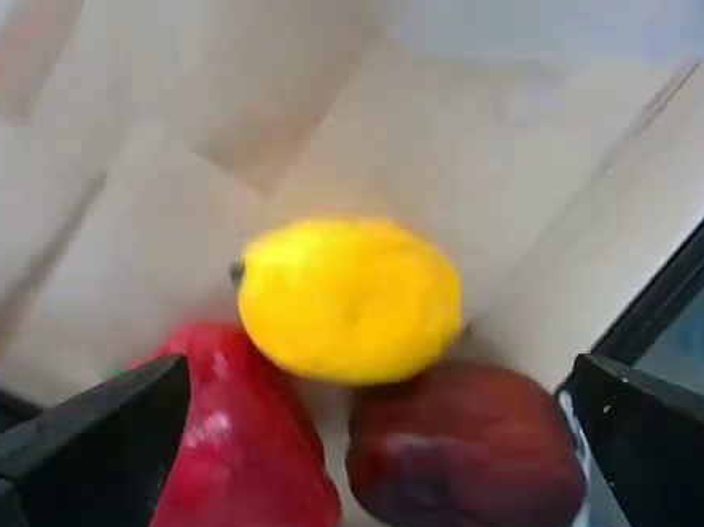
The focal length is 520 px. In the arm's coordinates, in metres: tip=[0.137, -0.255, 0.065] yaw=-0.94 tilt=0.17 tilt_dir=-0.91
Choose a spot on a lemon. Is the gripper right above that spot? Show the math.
Lemon: pixel (349, 300)
Spot straight below the gripper: (353, 314)
Error right in the image: about -0.001 m
Error up in the image: about 0.004 m
Image right, in the arm's axes = (cos(yaw), sin(yaw)) = (cos(-0.94), sin(-0.94)) = (0.590, -0.808)
Image up, in the arm's axes = (-sin(yaw), cos(yaw)) = (0.808, 0.590)
Move = error right * image right + error up * image up = -0.001 * (0.590, -0.808) + 0.004 * (0.808, 0.590) = (0.003, 0.003) m
Goal = tip + move = (0.137, -0.255) + (0.003, 0.003) = (0.140, -0.252) m
Length of the move = sqrt(0.003^2 + 0.003^2) = 0.004 m
Lined up (within 0.02 m)? 0.004 < 0.02, so yes
